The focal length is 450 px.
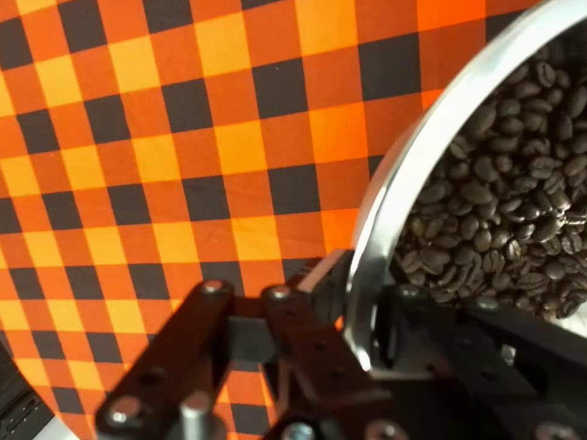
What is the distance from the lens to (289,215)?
381 mm

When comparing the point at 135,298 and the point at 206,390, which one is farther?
the point at 135,298

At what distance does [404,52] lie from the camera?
1.040 feet

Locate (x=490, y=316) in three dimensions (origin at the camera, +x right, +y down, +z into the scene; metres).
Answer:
(0.051, 0.025, 0.122)

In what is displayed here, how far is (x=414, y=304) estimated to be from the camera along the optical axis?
0.416 feet

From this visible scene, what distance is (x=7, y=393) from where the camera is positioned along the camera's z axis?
1135 millimetres

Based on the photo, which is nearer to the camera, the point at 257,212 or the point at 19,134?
the point at 257,212

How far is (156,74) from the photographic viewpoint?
1.208 feet

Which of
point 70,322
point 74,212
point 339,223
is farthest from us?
point 70,322

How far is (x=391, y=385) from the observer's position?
8.7 centimetres

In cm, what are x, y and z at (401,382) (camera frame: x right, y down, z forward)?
(2.1, 3.2, 8.8)

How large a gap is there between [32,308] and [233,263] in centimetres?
27.6

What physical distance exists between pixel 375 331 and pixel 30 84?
427mm

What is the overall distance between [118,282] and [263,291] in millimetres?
377

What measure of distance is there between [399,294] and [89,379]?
508mm

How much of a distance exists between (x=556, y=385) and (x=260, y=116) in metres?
0.29

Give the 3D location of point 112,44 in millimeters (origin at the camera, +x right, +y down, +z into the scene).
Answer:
(-152, -148, 368)

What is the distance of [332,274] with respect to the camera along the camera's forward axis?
14.5cm

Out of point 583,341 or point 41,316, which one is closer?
point 583,341

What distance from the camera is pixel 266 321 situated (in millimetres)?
115

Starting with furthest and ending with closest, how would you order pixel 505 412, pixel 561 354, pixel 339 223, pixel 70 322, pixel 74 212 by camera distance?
pixel 70 322 → pixel 74 212 → pixel 339 223 → pixel 561 354 → pixel 505 412

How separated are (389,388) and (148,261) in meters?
0.39

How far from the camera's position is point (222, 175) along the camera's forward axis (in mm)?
384
